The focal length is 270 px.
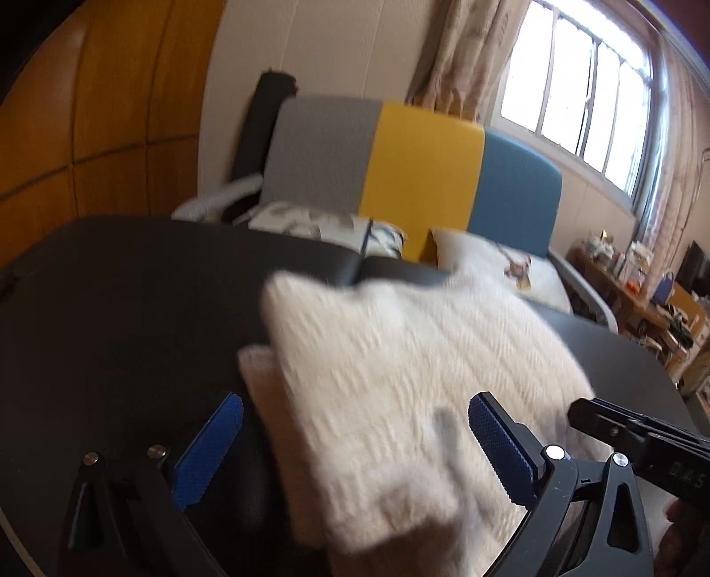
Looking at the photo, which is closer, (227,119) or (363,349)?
(363,349)

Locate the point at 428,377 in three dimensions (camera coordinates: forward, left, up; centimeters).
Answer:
(14.0, -3.9, -3.5)

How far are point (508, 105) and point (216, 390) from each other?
4.960ft

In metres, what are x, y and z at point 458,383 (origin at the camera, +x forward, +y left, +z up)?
(0.142, -0.058, -0.040)

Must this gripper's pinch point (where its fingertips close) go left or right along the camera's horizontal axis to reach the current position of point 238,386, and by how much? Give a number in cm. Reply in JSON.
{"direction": "left", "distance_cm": 9.3}

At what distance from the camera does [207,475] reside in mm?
69

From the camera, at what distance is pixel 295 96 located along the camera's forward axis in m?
0.877

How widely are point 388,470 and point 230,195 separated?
834 millimetres

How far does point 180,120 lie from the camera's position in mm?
855

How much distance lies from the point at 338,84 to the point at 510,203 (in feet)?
2.865

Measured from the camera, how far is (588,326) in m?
0.413

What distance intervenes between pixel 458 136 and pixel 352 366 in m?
0.977

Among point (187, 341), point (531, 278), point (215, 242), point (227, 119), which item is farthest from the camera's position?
point (227, 119)

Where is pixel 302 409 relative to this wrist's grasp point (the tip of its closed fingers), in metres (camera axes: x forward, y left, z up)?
(-0.013, 0.023, -0.009)

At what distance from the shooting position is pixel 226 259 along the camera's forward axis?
1.162ft

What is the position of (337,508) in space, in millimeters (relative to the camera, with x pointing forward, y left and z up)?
(88, 7, -78)

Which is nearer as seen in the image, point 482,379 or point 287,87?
point 482,379

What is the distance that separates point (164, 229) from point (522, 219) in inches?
43.11

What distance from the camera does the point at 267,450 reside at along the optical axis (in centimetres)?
16.2

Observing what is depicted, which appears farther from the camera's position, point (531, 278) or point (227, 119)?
point (227, 119)

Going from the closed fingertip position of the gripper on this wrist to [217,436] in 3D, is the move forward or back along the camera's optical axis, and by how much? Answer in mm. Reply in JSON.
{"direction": "back", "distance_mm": 49}

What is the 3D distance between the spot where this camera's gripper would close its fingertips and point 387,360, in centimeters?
2.2

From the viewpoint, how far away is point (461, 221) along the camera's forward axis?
0.876 metres

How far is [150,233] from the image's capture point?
0.397 meters

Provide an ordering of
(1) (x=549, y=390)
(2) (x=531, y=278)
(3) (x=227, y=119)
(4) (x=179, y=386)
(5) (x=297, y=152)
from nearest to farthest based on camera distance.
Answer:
(1) (x=549, y=390)
(4) (x=179, y=386)
(2) (x=531, y=278)
(5) (x=297, y=152)
(3) (x=227, y=119)

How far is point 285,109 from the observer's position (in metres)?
0.807
